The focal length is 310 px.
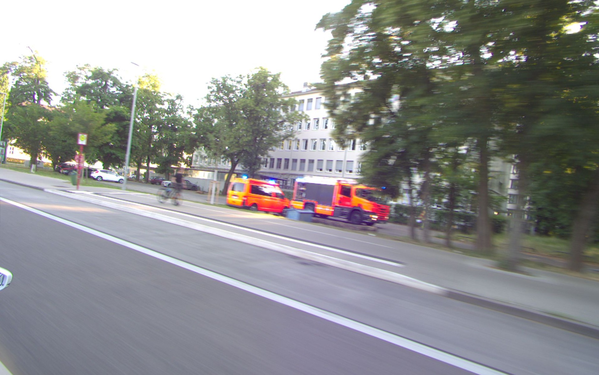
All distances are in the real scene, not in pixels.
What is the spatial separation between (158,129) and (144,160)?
694 centimetres

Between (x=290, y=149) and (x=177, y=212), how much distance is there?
41.3 m

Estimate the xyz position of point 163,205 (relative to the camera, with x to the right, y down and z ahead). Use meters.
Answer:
(-6.32, 0.44, 14.14)

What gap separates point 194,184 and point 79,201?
36.9 m

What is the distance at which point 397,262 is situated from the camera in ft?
25.7

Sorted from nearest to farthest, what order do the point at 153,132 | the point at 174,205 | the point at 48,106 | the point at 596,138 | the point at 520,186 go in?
the point at 596,138
the point at 520,186
the point at 174,205
the point at 48,106
the point at 153,132

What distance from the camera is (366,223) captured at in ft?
72.8

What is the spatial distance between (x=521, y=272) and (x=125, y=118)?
1708 inches

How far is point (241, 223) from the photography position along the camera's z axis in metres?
11.2

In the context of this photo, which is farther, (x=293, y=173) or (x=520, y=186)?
(x=293, y=173)

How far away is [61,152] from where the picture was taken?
41744 mm

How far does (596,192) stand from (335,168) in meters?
36.7

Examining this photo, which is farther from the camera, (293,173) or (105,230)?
(293,173)

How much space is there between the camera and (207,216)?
12082mm

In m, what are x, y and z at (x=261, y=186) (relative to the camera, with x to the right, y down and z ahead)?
(-2.56, -0.57, 19.83)

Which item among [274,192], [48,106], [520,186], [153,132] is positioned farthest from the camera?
[153,132]

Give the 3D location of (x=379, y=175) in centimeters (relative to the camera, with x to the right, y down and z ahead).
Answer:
(348, -87, 1365)

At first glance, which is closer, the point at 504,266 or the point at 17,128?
the point at 504,266

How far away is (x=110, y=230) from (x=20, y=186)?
15.0m

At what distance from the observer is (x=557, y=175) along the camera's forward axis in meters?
19.3

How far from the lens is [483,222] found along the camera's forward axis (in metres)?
12.3

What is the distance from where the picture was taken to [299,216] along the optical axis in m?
18.2

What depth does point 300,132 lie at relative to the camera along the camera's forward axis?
51159 millimetres
